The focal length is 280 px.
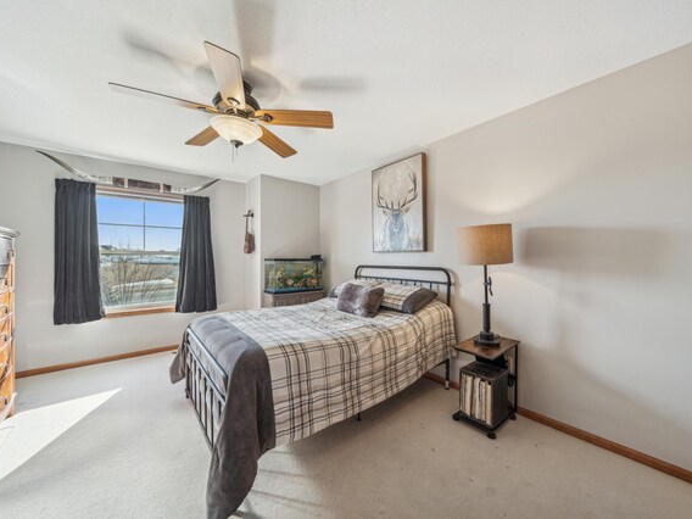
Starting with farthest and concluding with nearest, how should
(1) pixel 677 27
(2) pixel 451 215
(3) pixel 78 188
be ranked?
(3) pixel 78 188 > (2) pixel 451 215 > (1) pixel 677 27

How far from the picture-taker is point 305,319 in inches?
101

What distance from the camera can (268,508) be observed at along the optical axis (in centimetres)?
152

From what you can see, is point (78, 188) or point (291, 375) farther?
point (78, 188)

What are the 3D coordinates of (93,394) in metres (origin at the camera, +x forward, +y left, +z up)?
(2.84, 2.41, -1.29)

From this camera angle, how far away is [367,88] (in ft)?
6.69

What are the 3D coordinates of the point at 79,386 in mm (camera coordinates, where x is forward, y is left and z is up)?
(2994, 2666, -1284)

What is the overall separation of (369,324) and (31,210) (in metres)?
3.96

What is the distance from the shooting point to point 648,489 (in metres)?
1.49

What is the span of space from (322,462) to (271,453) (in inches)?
14.7

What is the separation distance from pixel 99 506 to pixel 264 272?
2.91 meters

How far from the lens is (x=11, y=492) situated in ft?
5.54

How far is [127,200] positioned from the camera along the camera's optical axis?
390 centimetres

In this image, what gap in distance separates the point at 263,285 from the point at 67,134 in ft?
8.47

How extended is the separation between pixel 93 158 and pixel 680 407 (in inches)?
232

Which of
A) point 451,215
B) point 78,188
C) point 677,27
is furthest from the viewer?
point 78,188

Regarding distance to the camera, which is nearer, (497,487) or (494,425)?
(497,487)

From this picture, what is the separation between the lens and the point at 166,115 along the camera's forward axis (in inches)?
98.1

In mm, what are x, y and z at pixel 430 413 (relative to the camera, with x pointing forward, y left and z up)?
(2325, -732, -1305)

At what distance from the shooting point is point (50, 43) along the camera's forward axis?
170 centimetres

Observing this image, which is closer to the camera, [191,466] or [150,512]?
[150,512]

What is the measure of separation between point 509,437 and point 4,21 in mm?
3942

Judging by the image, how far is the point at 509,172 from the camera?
92.7 inches
